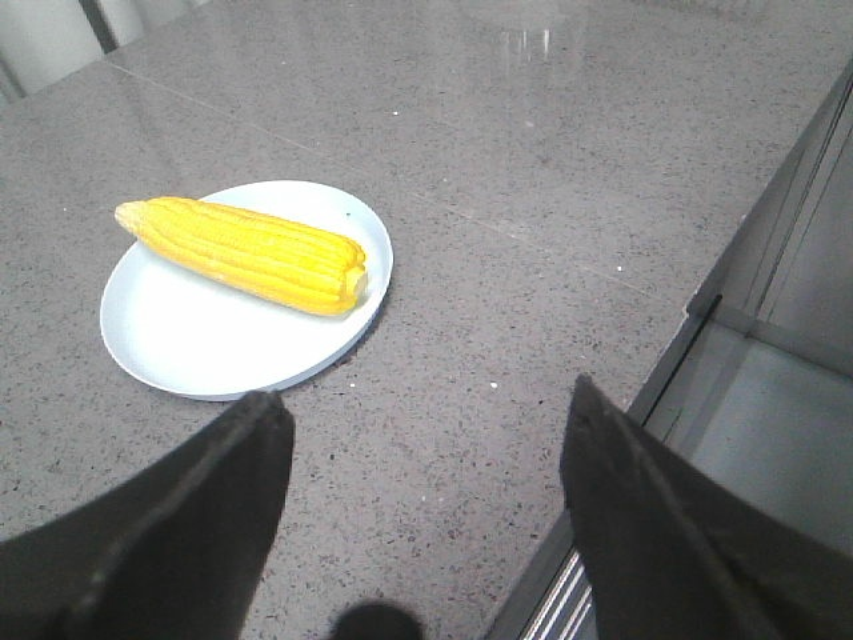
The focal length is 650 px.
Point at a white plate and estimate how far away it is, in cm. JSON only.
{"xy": [188, 334], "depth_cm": 40.9}
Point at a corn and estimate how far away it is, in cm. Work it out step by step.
Location: (297, 266)
Opposite edges: (230, 284), (251, 211)
Size in pixels = sqrt((251 - 230)**2 + (284 - 211)**2) = 76 px
Real size ~ 4.7 cm
Depth = focal length * real size / size in pixels = 650 * 4.7 / 76 = 40.2 cm
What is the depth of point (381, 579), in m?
0.301
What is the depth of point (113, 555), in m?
0.068
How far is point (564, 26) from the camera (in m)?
0.633
